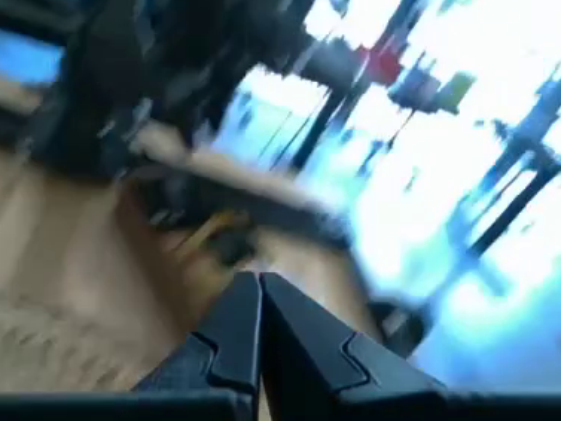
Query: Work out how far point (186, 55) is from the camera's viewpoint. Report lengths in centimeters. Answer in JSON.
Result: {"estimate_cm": 34.2}
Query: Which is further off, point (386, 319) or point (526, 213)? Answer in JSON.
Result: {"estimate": "point (526, 213)"}
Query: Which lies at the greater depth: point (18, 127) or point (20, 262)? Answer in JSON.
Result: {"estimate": "point (18, 127)"}
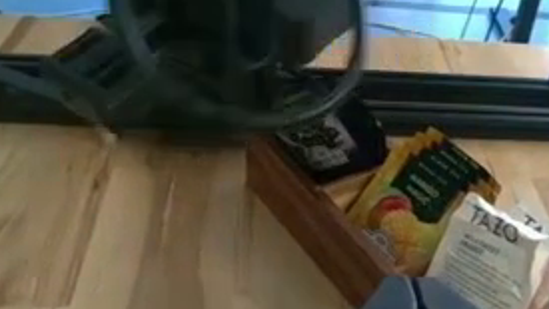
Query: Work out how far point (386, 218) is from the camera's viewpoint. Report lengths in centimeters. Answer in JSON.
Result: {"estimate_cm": 37.9}
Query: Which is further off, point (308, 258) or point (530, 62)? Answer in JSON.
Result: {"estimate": "point (530, 62)"}
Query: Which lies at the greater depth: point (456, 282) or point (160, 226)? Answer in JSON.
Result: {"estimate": "point (160, 226)"}
